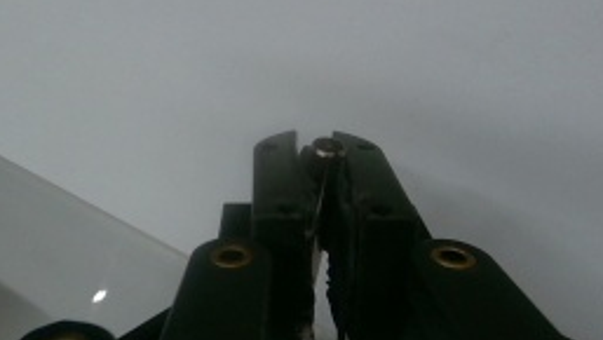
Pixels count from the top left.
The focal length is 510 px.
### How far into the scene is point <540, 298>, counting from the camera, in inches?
The depth is 5.3 in.

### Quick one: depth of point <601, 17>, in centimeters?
Looks like 17.1 cm.

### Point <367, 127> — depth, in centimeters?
It's about 16.5 cm away.

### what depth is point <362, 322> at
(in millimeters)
Around 80 mm.

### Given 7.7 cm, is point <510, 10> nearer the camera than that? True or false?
false

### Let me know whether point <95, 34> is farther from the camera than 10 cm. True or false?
true

